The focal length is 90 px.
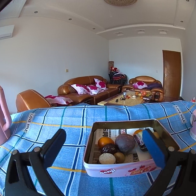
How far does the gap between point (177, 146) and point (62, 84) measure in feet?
9.050

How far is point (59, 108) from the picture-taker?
1.122 feet

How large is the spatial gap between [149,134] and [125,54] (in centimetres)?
461.5

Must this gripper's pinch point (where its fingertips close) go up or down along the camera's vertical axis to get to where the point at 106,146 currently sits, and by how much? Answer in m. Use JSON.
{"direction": "down", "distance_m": 0.061}

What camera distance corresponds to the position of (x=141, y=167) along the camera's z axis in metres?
0.116

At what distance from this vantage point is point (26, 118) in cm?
30.0

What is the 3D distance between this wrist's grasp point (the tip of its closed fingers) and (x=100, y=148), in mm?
111

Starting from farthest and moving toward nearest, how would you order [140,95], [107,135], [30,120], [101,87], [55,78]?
[101,87]
[55,78]
[140,95]
[30,120]
[107,135]

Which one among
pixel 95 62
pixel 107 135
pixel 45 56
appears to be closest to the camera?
pixel 107 135

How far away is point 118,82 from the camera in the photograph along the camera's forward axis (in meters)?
3.853

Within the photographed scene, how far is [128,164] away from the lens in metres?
0.116

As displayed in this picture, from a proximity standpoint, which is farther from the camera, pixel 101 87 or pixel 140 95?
pixel 101 87

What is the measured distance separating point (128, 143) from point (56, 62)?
269.5cm

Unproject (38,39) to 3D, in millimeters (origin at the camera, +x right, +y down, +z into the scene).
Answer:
(-1567, -1538, 1685)

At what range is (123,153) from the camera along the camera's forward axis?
0.179m

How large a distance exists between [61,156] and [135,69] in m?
4.345

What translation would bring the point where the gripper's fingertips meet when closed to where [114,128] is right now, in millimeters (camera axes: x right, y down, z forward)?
(42, 53, 141)

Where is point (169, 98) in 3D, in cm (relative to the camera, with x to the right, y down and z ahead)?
(297.9, -0.3, 303.1)

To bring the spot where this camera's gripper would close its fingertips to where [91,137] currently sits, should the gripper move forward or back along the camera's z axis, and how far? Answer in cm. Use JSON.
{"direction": "forward", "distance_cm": 10.0}

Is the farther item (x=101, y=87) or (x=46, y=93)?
(x=101, y=87)

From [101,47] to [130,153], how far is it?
175.70 inches

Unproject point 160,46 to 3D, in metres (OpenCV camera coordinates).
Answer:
(2.731, -2.364, 2.951)

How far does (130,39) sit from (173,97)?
3441 mm

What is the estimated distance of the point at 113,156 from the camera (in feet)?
0.501

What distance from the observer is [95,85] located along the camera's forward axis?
9.914 ft

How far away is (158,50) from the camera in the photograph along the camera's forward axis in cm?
306.1
